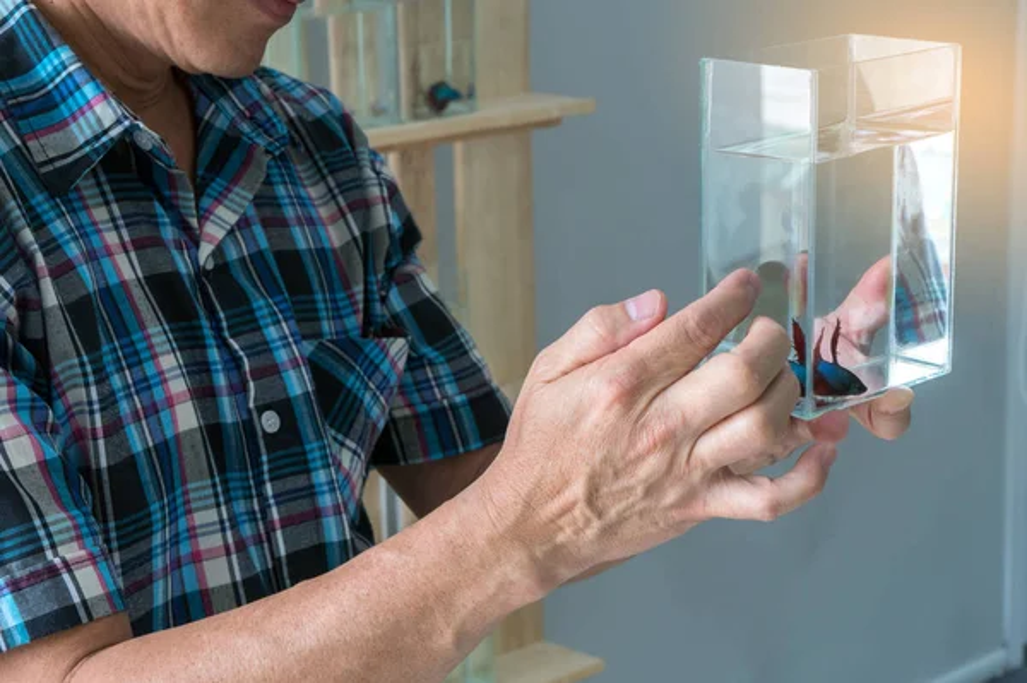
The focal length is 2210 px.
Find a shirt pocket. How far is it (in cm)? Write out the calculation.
Location: (356, 391)
Edges: (350, 475), (362, 336)
Span in the image = √((362 - 350)² + (475 - 336)²) = 140 px
Physical span ≈ 9.4 cm
Distance from the camera = focal length · physical span / span in the image = 2210 · 9.4 / 140 = 148.4 cm
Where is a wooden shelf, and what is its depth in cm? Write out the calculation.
Location: (483, 120)
Edges: (370, 141), (594, 101)
Span in the image = √((594 - 370)² + (141 - 101)²) = 228 px
Physical span ≈ 19.8 cm
Distance from the camera = focal length · physical span / span in the image = 2210 · 19.8 / 228 = 191.9 cm
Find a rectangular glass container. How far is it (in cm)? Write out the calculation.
Location: (839, 206)
Edges: (815, 41), (863, 401)
Span in the image = √((863 - 815)² + (401 - 41)²) = 363 px
Physical span ≈ 21.4 cm
Distance from the camera = focal length · physical span / span in the image = 2210 · 21.4 / 363 = 130.3 cm
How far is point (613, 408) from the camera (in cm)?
119.6
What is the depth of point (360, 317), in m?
1.51
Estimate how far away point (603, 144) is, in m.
2.36
